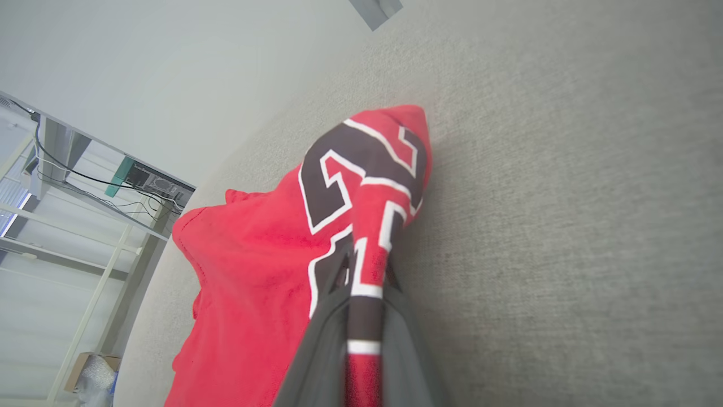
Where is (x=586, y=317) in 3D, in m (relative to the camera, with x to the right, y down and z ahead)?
(0.066, 0.026, 0.080)

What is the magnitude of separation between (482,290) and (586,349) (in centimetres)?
3.4

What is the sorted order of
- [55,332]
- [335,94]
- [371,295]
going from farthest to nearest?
[55,332] > [335,94] > [371,295]

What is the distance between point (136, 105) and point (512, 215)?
1004mm

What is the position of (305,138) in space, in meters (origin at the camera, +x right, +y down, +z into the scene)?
(-0.055, -0.087, 0.276)

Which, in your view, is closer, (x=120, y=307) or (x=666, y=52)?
(x=666, y=52)

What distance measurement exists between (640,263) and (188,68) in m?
0.859

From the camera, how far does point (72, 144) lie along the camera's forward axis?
42.10 inches

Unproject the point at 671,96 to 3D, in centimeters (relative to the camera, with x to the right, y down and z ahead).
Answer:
(10.0, -4.2, 8.5)

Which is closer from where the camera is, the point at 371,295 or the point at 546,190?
the point at 371,295

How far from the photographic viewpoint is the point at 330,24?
0.549 m

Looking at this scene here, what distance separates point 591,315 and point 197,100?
0.910 m

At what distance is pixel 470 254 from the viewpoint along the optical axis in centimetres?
11.0

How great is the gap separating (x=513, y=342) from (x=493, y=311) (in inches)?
0.45

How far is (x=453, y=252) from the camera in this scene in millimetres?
115

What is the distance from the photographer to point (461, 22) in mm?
180

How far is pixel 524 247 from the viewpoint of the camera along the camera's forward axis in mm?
98

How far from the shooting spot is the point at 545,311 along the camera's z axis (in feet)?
0.286

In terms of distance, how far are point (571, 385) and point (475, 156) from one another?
9.2 centimetres

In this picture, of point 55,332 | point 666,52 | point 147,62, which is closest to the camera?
point 666,52

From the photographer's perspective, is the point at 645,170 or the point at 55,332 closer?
the point at 645,170

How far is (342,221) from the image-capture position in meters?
0.106

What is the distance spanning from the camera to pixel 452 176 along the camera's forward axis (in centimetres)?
13.1
